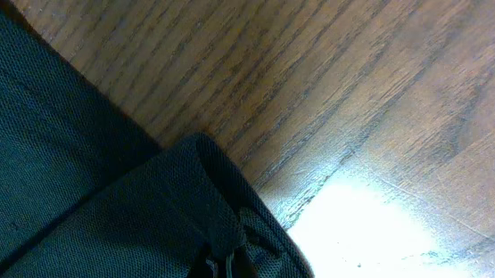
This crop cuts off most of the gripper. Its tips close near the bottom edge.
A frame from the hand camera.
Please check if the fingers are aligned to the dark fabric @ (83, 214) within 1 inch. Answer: no
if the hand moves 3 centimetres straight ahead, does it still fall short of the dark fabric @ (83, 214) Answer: no
